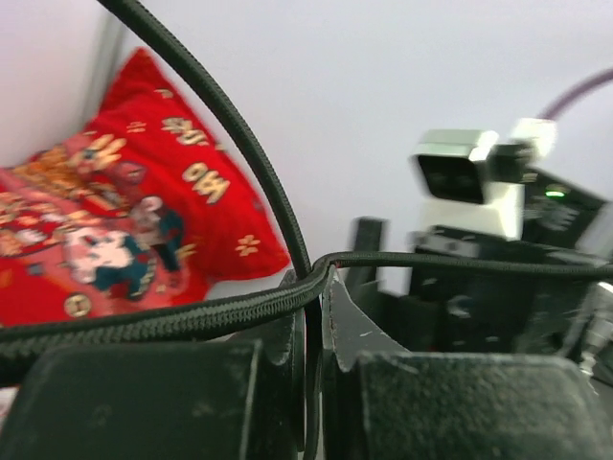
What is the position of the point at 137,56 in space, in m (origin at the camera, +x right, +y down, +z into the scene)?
(-0.333, -0.333, 0.708)

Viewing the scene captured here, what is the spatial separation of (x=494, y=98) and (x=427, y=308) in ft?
1.868

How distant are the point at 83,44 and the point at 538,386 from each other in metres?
0.853

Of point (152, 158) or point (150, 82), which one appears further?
point (150, 82)

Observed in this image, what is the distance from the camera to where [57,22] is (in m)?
0.601

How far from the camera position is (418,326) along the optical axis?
24.0cm

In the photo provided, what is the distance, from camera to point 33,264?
0.492 metres

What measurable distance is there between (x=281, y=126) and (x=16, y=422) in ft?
2.429

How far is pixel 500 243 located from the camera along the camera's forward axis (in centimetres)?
21.3

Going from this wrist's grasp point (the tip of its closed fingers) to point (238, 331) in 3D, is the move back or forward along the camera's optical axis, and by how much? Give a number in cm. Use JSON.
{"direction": "back", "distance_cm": 6.5}

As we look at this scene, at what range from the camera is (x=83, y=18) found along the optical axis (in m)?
0.648

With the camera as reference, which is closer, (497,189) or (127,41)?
(497,189)

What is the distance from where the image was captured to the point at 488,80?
0.650 meters

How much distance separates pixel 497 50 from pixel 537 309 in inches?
23.61

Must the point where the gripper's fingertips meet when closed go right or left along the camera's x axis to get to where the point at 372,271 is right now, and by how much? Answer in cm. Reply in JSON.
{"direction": "right", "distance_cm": 3.8}

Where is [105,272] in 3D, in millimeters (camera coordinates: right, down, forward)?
(-305, 62, 551)

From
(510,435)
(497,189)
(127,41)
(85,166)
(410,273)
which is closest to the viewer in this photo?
(510,435)

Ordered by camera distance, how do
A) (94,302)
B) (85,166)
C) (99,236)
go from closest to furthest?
(94,302) → (99,236) → (85,166)

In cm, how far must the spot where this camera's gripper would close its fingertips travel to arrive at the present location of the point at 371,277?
10.3

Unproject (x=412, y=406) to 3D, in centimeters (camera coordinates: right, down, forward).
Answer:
(0.8, 1.4, 3.1)

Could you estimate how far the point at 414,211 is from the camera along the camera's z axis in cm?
75.3

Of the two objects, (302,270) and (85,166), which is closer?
(302,270)

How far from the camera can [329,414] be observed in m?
0.058

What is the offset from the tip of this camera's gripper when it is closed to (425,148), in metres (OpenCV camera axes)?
(0.067, -0.068, 0.071)

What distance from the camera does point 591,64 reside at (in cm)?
62.2

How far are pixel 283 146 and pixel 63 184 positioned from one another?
393 mm
